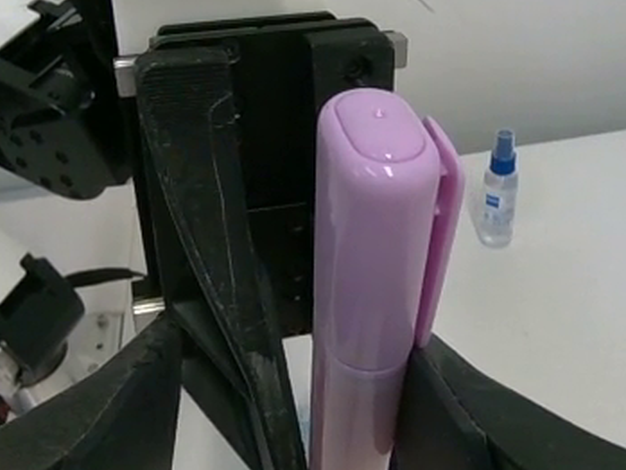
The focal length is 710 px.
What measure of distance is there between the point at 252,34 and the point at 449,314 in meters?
0.51

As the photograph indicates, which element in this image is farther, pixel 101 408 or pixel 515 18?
pixel 515 18

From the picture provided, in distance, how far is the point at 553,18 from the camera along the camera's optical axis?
814 mm

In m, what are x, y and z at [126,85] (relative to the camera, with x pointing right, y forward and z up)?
(-0.049, 0.182, 0.039)

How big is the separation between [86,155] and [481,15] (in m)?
0.63

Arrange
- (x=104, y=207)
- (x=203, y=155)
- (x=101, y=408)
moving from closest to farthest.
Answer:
(x=101, y=408) → (x=203, y=155) → (x=104, y=207)

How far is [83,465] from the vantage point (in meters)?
0.08

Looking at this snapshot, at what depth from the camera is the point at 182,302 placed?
8.14 inches

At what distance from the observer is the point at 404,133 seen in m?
0.10

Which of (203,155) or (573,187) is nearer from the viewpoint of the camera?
(203,155)

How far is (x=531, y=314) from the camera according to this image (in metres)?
0.64

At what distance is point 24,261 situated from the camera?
49.6 centimetres

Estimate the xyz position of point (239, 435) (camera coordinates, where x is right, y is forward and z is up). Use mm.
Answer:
(-20, 192, -54)

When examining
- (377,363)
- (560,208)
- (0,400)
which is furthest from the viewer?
(560,208)

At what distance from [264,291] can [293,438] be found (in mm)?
36

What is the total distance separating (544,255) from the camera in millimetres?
689

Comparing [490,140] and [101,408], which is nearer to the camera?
[101,408]

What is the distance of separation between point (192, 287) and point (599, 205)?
24.63 inches

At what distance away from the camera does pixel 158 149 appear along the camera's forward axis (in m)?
0.17

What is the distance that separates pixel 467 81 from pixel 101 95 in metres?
0.65

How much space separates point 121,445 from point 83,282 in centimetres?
57.4

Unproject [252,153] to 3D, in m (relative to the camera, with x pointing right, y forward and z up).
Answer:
(-0.017, 0.193, 0.022)

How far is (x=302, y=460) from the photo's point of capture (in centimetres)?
16.5
